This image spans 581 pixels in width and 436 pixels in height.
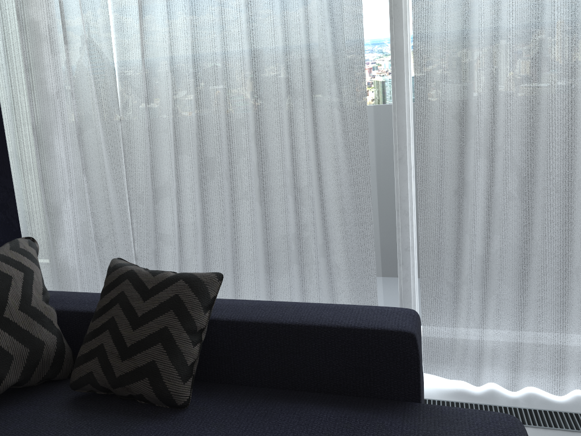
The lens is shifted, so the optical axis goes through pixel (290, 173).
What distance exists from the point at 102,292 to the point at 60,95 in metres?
1.15

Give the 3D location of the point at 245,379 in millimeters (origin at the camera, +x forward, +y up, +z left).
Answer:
(1535, -631, 136)

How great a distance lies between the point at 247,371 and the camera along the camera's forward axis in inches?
60.2

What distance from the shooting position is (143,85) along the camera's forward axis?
2.26 meters

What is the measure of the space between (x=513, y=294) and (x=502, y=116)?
66 cm

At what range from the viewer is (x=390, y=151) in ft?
6.80

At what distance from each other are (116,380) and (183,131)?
3.62 ft

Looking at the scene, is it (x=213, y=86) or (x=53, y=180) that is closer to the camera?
(x=213, y=86)

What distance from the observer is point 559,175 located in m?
1.78

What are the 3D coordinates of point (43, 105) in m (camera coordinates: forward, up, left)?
(2.36, 0.32, 1.16)

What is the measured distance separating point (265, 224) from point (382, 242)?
1.65ft

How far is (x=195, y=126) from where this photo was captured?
215 centimetres

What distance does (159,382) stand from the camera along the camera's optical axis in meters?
1.37

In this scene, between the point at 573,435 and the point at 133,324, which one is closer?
the point at 133,324

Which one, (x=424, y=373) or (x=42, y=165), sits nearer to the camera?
(x=424, y=373)

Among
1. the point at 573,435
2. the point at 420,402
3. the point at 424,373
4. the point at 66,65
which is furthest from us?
the point at 66,65

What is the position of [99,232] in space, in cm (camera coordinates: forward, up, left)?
(235, -28, 90)

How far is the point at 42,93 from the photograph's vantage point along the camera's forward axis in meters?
2.35

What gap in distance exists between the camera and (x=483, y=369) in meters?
1.93

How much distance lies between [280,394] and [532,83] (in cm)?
131

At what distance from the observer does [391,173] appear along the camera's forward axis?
82.0 inches

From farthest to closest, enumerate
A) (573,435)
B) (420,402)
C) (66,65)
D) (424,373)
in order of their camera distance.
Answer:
(66,65) > (424,373) > (573,435) > (420,402)

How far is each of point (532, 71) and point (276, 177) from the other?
1041 millimetres
